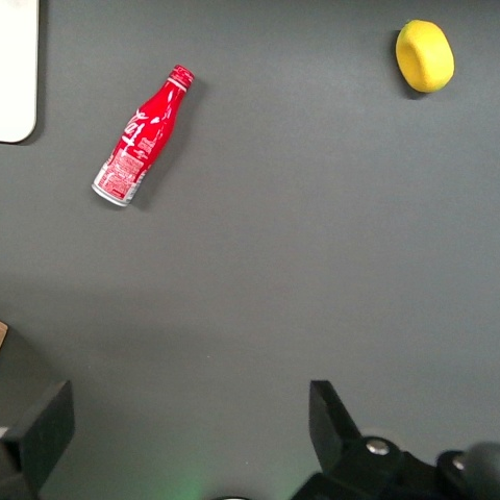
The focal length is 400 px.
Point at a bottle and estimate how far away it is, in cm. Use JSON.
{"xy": [148, 130], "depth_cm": 50.0}
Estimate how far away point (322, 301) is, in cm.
56.1
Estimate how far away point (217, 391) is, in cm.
59.1
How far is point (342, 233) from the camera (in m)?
0.55
